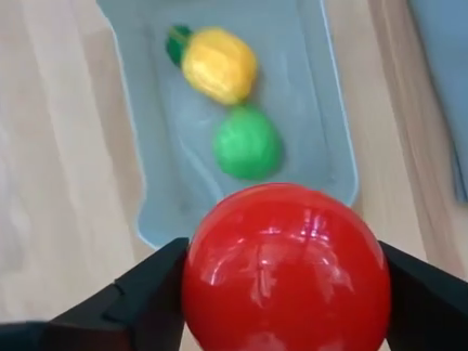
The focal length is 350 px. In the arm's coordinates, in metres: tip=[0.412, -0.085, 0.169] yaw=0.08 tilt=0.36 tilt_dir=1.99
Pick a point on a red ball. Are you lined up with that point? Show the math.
Red ball: at (283, 284)
Going straight down, the gripper lands at: (286, 259)
Error right in the image ≈ 0.000 m
Error up in the image ≈ 0.002 m
Image right, in the arm's axes = (cos(yaw), sin(yaw)) = (cos(0.08), sin(0.08)) = (0.997, 0.080)
Image up, in the arm's axes = (-sin(yaw), cos(yaw)) = (-0.080, 0.997)
Move = error right × image right + error up × image up = 0.000 × (0.997, 0.080) + 0.002 × (-0.080, 0.997) = (0.000, 0.002) m
Goal = tip + move = (0.412, -0.085) + (0.000, 0.002) = (0.412, -0.083) m
Length of the move = √(0.000² + 0.002²) = 0.002 m
Lined up (within 0.02 m)? 0.002 < 0.02, so yes
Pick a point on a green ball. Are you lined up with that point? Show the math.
Green ball: at (246, 143)
Going straight down, the gripper lands at: (286, 259)
Error right in the image ≈ -0.032 m
Error up in the image ≈ 0.056 m
Image right, in the arm's axes = (cos(yaw), sin(yaw)) = (cos(0.08), sin(0.08)) = (0.997, 0.080)
Image up, in the arm's axes = (-sin(yaw), cos(yaw)) = (-0.080, 0.997)
Move = error right × image right + error up × image up = -0.032 × (0.997, 0.080) + 0.056 × (-0.080, 0.997) = (-0.036, 0.053) m
Goal = tip + move = (0.412, -0.085) + (-0.036, 0.053) = (0.376, -0.032) m
Length of the move = √((-0.036)² + 0.053²) = 0.064 m
Lined up (within 0.02 m)? 0.064 ≥ 0.02, so no
